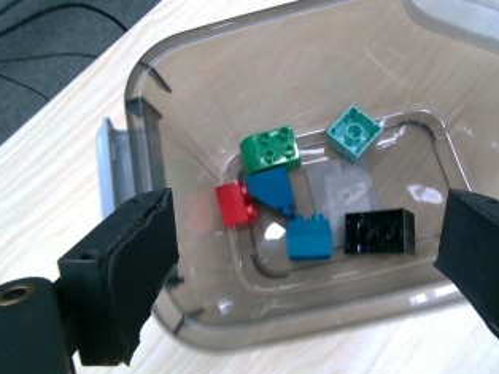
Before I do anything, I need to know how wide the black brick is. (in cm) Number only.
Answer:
3.1
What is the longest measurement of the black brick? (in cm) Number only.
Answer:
4.9
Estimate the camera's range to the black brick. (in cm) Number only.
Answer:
25.0
